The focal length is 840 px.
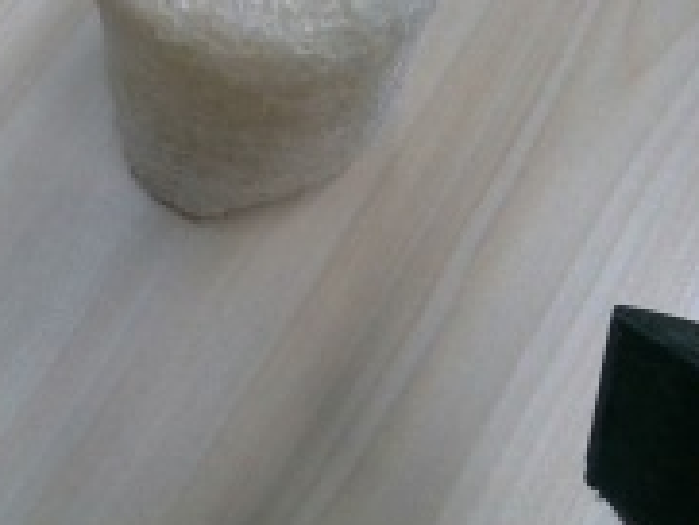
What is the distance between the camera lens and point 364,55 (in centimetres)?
13.0

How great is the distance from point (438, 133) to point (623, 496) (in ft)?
0.38

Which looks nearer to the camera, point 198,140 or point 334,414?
point 198,140

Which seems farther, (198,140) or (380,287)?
(380,287)

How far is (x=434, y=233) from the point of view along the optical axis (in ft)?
0.63

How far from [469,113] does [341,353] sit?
6.5 cm

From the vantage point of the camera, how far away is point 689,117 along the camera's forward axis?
0.21 meters

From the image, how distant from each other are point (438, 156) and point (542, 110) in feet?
0.09

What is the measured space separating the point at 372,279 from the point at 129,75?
0.07m

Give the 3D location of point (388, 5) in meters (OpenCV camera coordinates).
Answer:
(0.005, -0.036, 0.122)

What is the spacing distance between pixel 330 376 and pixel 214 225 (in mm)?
42

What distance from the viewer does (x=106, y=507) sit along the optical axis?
0.16m

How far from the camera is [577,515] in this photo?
0.17 meters

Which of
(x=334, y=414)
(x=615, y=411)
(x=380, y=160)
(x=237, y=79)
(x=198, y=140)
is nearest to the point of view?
(x=615, y=411)

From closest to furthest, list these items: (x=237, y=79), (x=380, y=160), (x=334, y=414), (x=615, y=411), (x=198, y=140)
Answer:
(x=615, y=411) → (x=237, y=79) → (x=198, y=140) → (x=334, y=414) → (x=380, y=160)

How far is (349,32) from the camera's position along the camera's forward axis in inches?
4.87

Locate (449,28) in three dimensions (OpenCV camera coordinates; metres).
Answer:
(0.023, -0.056, 0.209)

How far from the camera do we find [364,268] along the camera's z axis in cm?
18.7

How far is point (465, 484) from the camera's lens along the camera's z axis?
0.17m

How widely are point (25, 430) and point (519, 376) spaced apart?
0.10 metres

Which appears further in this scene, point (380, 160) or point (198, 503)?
point (380, 160)

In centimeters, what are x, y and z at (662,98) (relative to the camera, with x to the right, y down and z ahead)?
(7.0, -3.7, 20.8)

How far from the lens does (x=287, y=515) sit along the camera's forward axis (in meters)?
0.17
